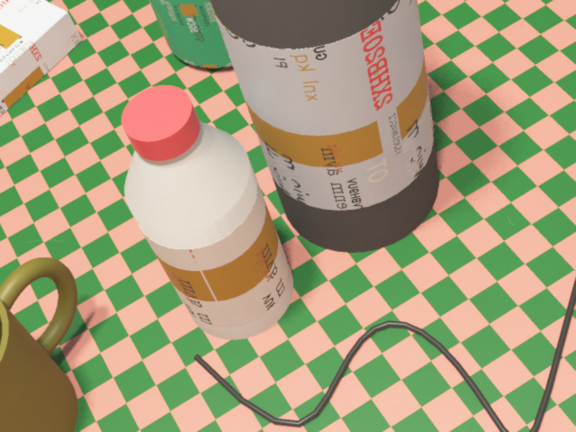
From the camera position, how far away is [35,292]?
0.553 m

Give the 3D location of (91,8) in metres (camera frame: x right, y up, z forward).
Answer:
(-0.135, 0.142, 0.680)

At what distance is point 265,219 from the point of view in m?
0.466

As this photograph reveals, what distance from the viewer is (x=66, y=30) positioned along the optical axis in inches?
25.49

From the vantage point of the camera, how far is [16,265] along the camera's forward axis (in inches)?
22.28

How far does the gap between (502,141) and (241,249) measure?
7.00 inches

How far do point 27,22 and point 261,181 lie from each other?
0.202m

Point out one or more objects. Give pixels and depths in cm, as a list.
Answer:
- bottle (204,216): 42.6 cm

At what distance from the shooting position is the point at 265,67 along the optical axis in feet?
1.370

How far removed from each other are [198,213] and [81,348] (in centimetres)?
14.2

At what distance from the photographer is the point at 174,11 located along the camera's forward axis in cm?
58.2

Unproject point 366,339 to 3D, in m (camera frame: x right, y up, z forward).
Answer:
(0.039, -0.062, 0.494)

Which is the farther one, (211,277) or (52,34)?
(52,34)

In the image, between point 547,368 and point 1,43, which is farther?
point 1,43

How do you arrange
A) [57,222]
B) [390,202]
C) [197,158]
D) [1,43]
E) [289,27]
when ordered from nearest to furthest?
[289,27]
[197,158]
[390,202]
[57,222]
[1,43]

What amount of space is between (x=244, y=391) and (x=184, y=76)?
8.80 inches

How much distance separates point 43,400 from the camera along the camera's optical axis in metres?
0.468

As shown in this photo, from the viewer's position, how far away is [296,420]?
47.5cm
